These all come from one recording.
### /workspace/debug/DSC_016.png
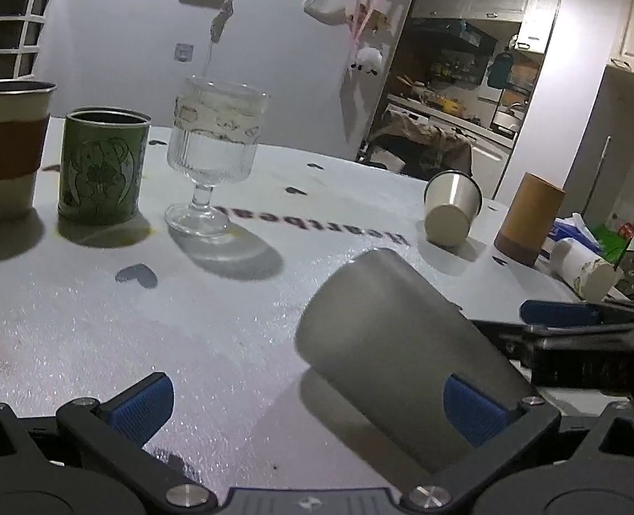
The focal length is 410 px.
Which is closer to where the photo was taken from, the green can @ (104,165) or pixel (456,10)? green can @ (104,165)
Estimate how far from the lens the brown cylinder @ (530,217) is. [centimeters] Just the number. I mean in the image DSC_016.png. 50.6
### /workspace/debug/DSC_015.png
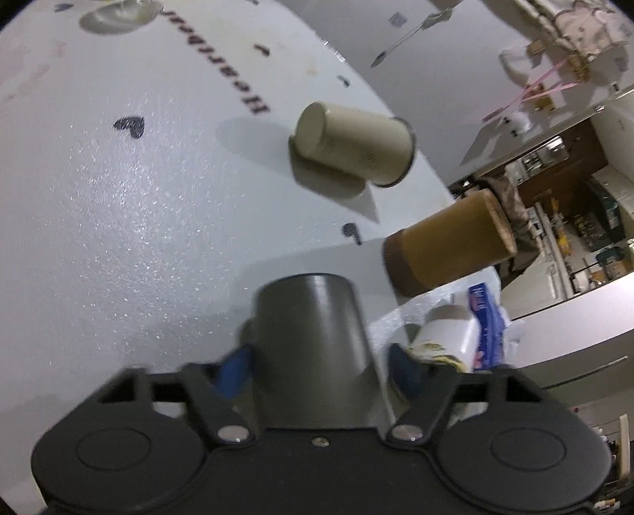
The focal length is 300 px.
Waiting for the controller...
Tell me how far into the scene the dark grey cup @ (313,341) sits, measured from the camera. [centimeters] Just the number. 11.7
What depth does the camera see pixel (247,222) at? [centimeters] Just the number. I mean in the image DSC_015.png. 19.8
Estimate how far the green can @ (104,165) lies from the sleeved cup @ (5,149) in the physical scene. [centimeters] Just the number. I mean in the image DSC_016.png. 8.0
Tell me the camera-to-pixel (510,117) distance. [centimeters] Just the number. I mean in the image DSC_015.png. 79.0
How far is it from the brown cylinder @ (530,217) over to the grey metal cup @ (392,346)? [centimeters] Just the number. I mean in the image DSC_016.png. 44.2
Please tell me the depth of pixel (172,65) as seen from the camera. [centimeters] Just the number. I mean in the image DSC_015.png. 20.7
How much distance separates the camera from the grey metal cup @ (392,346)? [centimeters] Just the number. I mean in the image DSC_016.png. 16.0
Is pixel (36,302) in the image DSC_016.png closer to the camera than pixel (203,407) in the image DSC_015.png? no
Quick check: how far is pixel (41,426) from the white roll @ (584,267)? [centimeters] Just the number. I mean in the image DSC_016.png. 57.2
